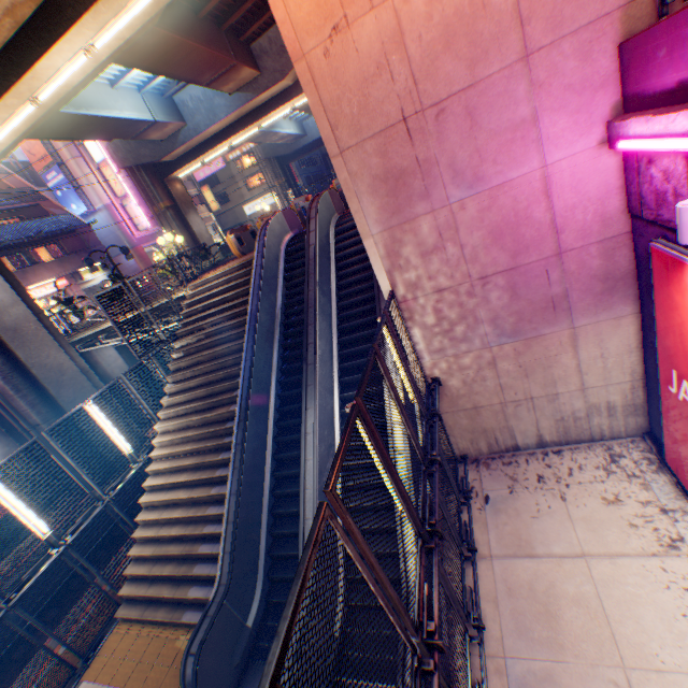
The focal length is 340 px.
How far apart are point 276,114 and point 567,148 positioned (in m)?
20.2

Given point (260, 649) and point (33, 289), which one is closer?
point (260, 649)

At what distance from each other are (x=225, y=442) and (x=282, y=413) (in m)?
1.71

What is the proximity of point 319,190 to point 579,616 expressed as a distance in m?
66.4

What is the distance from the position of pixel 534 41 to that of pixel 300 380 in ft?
26.8

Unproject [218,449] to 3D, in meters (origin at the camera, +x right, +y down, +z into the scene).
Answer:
(-3.49, 2.95, 9.58)

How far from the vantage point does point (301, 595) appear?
2.25 metres

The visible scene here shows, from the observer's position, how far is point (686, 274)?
14.0 ft

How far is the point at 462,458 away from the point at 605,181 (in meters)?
6.50

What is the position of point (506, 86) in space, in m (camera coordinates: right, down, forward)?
(2.43, -3.84, 5.13)

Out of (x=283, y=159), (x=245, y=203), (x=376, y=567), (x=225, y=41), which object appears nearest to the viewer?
(x=376, y=567)

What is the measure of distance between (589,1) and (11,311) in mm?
19556

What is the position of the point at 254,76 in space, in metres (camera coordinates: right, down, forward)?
(-4.73, -14.09, 18.14)

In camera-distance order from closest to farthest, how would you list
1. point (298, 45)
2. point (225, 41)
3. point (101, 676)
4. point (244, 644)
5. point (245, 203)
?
point (298, 45) < point (244, 644) < point (101, 676) < point (225, 41) < point (245, 203)

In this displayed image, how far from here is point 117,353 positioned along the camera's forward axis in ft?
63.9

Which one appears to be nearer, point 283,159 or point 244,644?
point 244,644

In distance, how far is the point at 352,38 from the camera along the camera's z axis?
527 cm

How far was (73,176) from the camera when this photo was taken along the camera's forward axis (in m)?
33.2

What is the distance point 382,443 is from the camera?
168 inches

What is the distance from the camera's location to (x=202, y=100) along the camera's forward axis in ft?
63.4

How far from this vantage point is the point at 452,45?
5.05m

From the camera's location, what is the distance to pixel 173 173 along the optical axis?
914 inches

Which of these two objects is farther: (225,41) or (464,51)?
(225,41)
